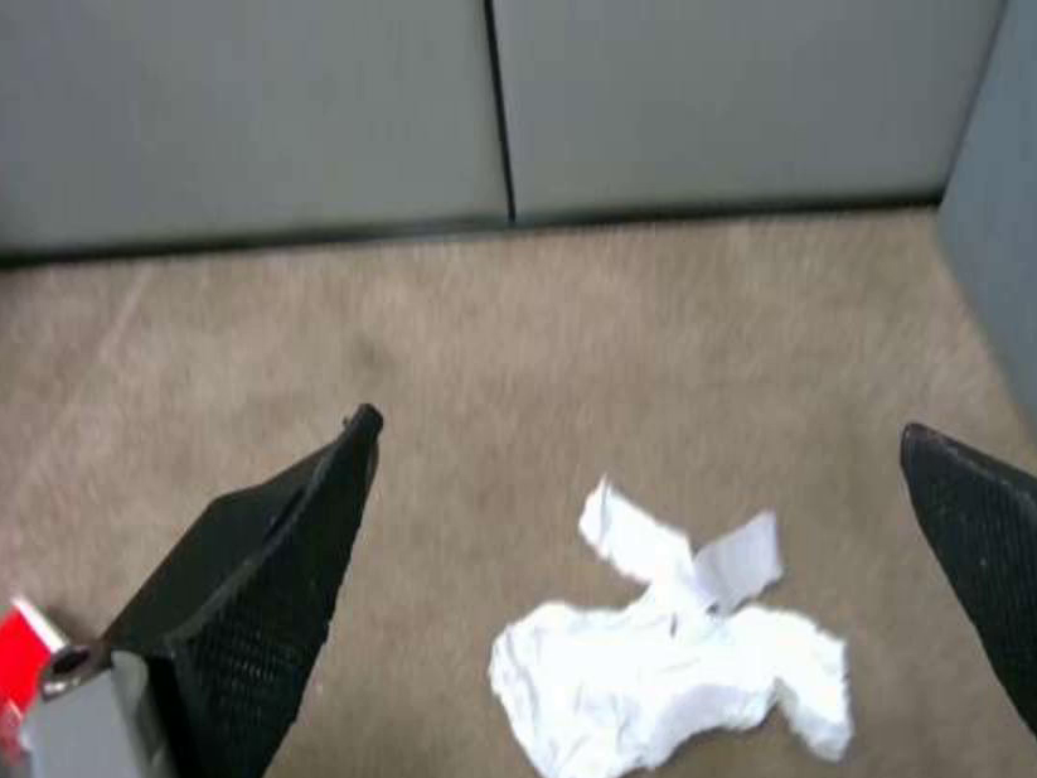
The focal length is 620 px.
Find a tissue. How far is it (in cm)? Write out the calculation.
Pixel: (659, 668)
Edges: (494, 694), (763, 605)
Apparent size = √((763 - 494)² + (694 - 605)²) = 283 px
True size ≈ 16.3 cm
Distance from the camera = focal length × true size / apparent size = 620 × 16.3 / 283 = 35.7 cm
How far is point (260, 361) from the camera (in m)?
0.522
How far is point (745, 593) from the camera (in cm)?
37.4
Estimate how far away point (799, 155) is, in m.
0.560
